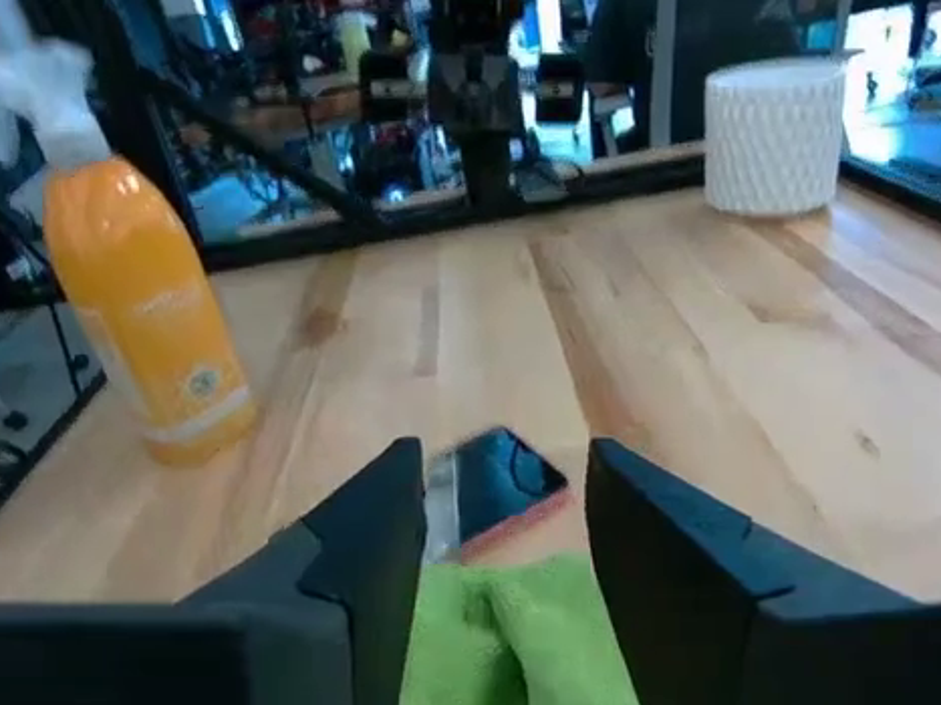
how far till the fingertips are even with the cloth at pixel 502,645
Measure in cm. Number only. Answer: 11
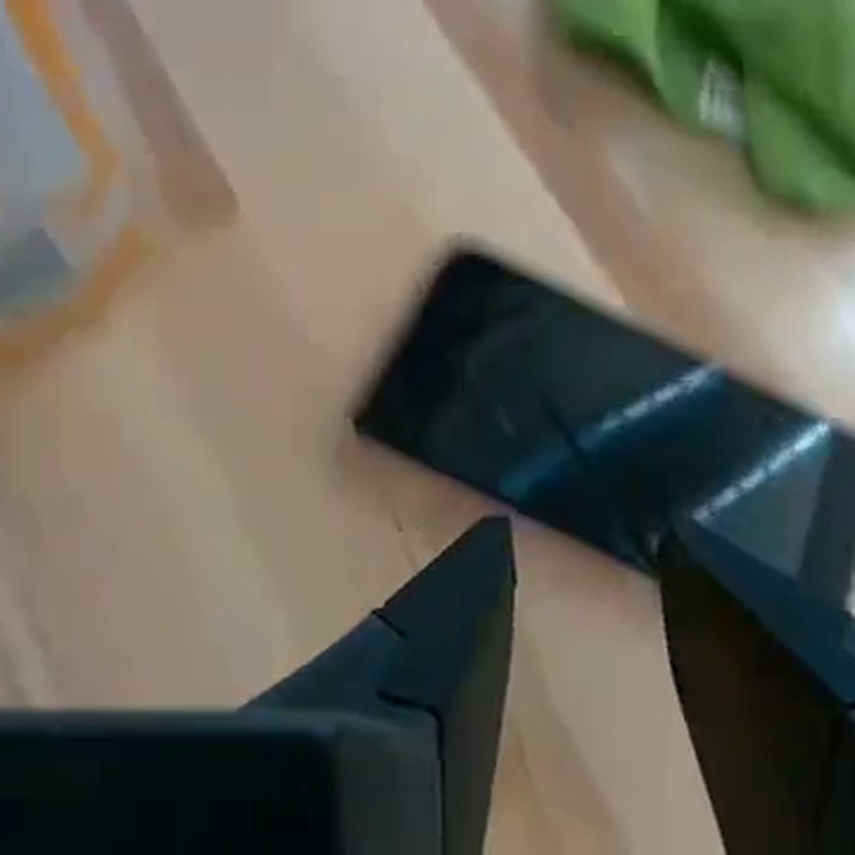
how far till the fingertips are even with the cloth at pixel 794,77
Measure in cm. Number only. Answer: 18
